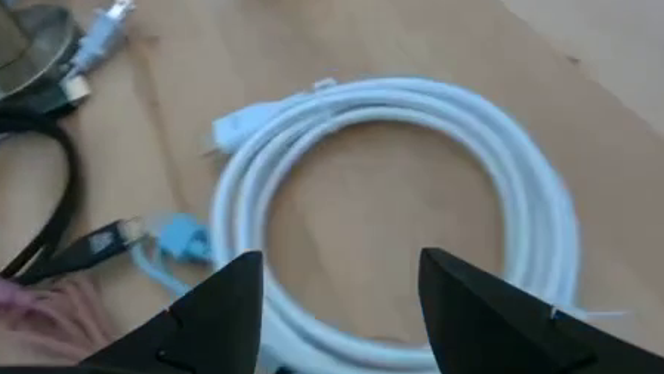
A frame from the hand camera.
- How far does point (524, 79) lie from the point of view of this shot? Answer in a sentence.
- The distance between the lens and point (524, 79) is 22.5 cm.
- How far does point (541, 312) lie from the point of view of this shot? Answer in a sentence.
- The distance between the lens and point (541, 312) is 7.5 cm.
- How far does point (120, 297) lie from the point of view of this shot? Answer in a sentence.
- The distance between the lens and point (120, 297) is 19.5 cm.
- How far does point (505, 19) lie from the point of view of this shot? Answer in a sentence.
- The distance between the lens and point (505, 19) is 25.0 cm.
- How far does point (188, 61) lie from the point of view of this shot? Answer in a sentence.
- The distance between the lens and point (188, 61) is 27.9 cm.
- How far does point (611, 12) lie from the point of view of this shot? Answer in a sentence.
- The distance between the lens and point (611, 12) is 23.9 cm.
